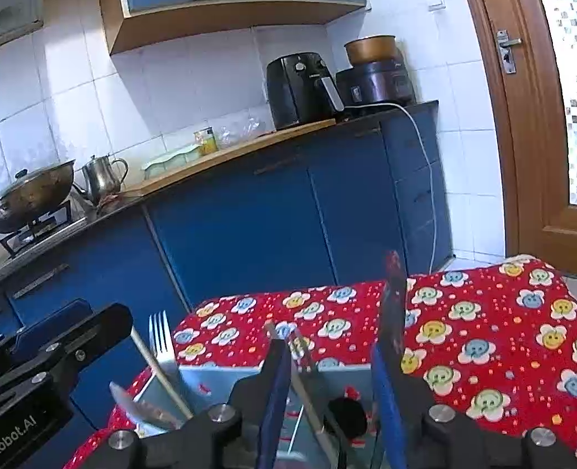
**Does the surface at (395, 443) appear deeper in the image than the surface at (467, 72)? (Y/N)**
N

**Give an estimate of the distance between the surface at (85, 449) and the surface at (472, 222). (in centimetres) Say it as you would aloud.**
one hundred sixty-two centimetres

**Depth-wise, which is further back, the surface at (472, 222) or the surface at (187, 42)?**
the surface at (472, 222)

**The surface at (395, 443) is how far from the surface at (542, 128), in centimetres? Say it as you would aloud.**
one hundred forty centimetres

